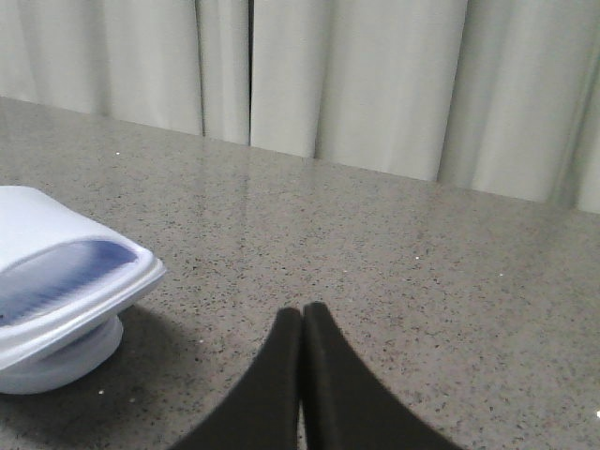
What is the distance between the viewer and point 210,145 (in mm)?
635

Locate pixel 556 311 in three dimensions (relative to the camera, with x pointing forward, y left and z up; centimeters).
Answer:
(36.6, -20.0, -7.6)

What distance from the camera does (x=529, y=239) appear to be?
47.3 centimetres

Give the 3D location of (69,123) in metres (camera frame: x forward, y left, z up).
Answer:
(0.666, 0.336, 0.133)

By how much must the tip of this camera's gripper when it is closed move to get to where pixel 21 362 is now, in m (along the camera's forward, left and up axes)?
(0.061, 0.109, -0.025)

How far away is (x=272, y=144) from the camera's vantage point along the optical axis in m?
0.642

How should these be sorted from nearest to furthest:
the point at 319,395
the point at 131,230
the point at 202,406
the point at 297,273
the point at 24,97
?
the point at 319,395 → the point at 202,406 → the point at 297,273 → the point at 131,230 → the point at 24,97

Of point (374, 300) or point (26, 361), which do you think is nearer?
point (26, 361)

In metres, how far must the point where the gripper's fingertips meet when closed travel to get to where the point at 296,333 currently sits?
0.022

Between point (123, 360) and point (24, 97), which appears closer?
point (123, 360)

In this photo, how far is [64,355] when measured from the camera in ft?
0.812

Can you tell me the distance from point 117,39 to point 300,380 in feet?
2.322

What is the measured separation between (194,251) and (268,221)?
0.089 meters

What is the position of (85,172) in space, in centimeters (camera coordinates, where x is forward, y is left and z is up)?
(51.8, 24.4, 4.8)

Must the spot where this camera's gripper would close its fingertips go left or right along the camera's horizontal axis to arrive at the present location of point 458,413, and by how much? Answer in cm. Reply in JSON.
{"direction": "right", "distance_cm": 8.9}

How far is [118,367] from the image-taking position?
27.4 centimetres

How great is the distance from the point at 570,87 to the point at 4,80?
0.808 metres

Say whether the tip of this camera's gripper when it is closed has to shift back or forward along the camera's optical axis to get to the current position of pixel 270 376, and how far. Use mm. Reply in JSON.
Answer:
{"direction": "back", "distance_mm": 36}

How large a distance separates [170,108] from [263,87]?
0.154 metres

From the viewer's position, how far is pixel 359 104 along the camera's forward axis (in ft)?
1.998

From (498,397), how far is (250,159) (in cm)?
41.4

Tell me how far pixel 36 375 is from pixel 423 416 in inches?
8.28

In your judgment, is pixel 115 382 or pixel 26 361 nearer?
pixel 26 361

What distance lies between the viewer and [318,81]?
0.597 metres

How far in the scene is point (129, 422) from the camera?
0.792 ft

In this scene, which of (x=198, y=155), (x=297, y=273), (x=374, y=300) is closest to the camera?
(x=374, y=300)

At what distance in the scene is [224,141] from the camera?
26.05 inches
